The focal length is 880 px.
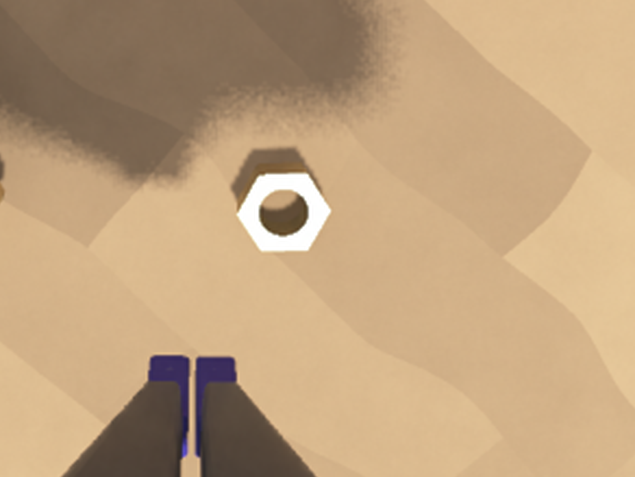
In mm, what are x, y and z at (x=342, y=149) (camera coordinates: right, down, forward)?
(6, -22, 222)

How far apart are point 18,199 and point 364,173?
0.09m

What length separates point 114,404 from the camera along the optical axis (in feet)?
0.79

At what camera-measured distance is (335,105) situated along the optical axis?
21.7 centimetres

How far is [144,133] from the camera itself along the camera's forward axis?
214 millimetres

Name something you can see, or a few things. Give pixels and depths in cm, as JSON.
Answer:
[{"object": "nut", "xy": [288, 229], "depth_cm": 22.2}]

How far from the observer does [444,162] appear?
0.743 ft

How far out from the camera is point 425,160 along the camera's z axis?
0.23 meters

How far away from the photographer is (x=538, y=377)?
0.829ft

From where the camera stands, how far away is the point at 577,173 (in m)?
0.23

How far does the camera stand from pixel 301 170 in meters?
0.21

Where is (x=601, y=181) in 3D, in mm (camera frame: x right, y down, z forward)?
(70, -15, 234)
